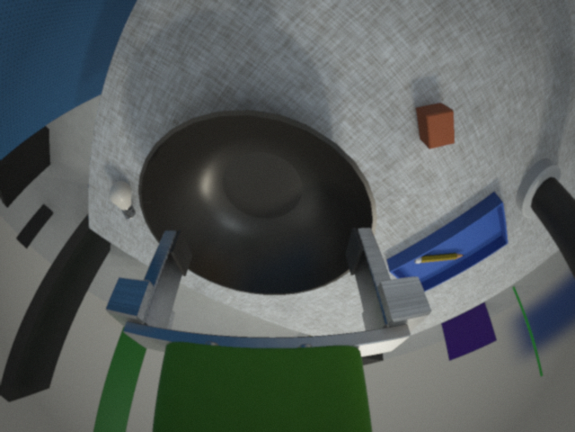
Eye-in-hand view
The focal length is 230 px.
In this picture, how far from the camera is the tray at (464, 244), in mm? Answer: 256 millimeters or so.
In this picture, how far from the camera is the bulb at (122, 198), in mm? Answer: 215 millimeters or so.
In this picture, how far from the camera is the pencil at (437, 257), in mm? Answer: 265 millimeters or so.
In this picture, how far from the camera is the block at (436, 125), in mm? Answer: 141 millimeters or so.
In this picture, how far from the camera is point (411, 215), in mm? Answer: 233 millimeters or so.
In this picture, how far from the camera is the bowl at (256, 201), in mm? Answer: 231 millimeters or so.
